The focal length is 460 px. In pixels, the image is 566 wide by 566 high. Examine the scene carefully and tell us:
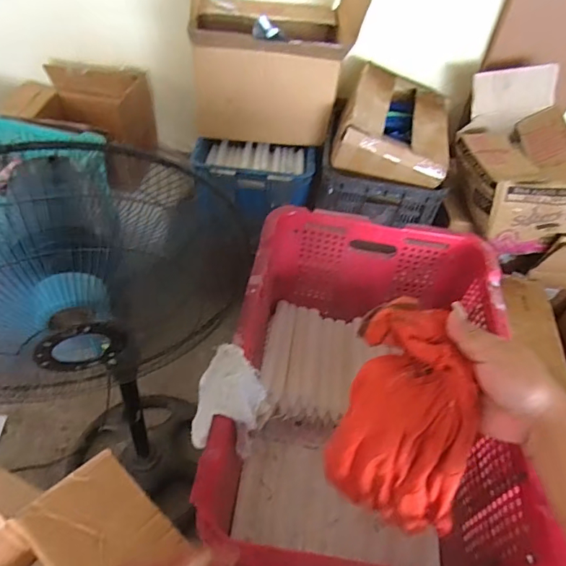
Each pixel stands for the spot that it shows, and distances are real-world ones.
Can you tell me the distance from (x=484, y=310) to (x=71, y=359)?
0.560 meters

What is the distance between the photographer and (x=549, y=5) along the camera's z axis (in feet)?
4.813

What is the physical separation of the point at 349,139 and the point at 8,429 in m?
1.343

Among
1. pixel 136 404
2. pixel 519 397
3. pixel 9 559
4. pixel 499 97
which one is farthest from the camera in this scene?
pixel 499 97

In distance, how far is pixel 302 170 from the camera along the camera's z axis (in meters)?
1.519

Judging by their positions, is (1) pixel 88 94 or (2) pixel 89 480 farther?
(1) pixel 88 94

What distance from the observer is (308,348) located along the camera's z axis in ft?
2.862

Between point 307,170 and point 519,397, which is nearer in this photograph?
point 519,397

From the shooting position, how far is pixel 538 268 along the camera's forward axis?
141.1 cm

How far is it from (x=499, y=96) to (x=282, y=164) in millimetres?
757

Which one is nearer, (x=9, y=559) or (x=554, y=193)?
(x=9, y=559)

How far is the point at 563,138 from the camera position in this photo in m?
1.513

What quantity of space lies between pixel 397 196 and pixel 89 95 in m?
1.288

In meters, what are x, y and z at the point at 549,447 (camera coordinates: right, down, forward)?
(0.196, 0.120, 0.341)

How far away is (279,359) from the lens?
845 mm

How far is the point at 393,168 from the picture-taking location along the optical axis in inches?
52.71

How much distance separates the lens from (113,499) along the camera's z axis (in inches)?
24.96

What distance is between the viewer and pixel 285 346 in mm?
862

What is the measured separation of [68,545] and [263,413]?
298 millimetres

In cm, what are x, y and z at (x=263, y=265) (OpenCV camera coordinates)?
(-2.9, -2.6, 69.0)

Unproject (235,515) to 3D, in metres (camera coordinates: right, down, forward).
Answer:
(-0.072, 0.353, 0.705)

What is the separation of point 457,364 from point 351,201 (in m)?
1.018

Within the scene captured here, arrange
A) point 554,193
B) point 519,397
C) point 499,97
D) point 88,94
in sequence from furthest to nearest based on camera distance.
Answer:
point 88,94 > point 499,97 > point 554,193 > point 519,397
